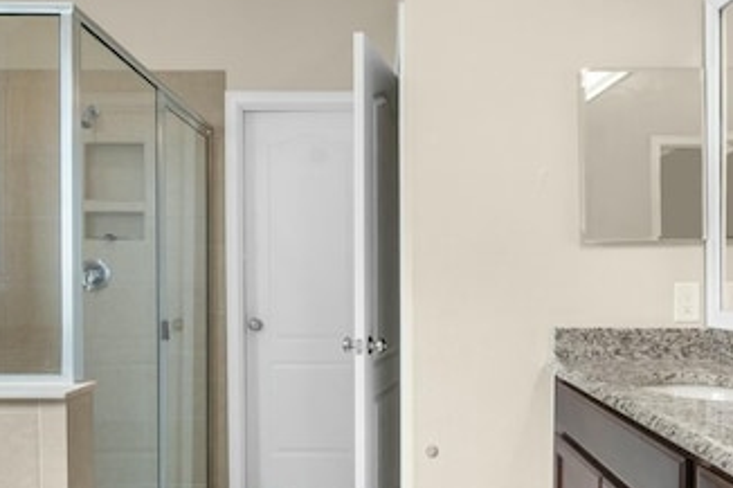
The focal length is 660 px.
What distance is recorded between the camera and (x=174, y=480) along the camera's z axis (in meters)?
2.76

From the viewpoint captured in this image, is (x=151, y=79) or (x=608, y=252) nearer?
(x=608, y=252)

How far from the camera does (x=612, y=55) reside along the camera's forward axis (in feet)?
6.87

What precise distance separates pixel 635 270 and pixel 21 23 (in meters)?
1.96

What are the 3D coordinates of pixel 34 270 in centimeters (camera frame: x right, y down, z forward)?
(-96, 8, 196)

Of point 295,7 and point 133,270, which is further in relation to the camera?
point 295,7

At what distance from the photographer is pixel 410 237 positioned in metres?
2.09

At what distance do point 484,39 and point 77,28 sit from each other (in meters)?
1.20

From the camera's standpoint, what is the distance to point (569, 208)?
2076 mm

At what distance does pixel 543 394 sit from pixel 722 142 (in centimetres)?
95

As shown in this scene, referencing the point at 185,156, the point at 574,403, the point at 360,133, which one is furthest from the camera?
the point at 185,156

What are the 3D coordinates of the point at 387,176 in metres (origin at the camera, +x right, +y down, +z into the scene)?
(0.09, -0.26, 2.63)

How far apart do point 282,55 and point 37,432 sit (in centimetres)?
220

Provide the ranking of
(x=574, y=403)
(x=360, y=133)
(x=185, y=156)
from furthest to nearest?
(x=185, y=156), (x=360, y=133), (x=574, y=403)

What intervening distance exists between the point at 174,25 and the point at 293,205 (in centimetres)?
105

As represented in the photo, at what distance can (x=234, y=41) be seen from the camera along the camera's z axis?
3.33 meters

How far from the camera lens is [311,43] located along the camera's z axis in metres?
3.33

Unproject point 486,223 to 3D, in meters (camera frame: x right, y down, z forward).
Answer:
(0.38, -0.06, 2.08)

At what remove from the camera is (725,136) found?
6.57 ft

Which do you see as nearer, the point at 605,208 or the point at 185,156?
the point at 605,208

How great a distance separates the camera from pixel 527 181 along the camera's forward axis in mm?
2081

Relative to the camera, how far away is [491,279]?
2.07m

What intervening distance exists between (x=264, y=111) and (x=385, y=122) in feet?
3.29
